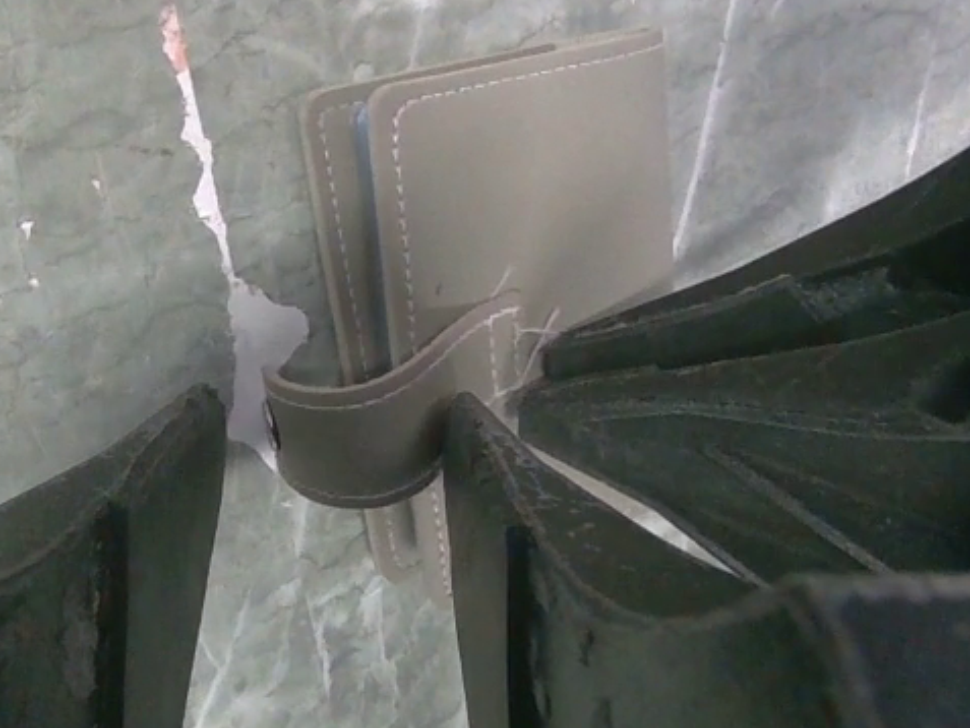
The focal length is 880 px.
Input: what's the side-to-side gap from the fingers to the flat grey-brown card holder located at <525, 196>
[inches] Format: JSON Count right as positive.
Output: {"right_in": 1.4}
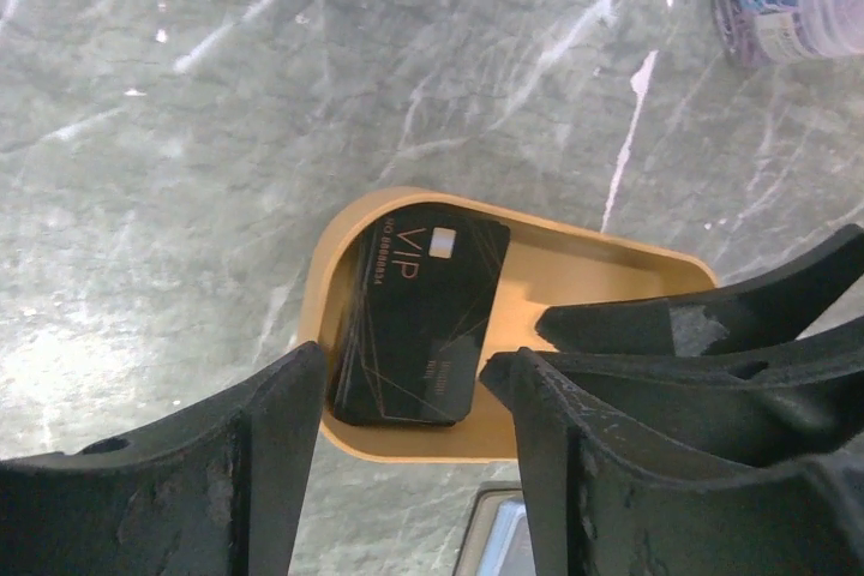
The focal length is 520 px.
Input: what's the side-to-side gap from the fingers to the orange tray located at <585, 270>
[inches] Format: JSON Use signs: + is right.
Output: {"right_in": 3.1}
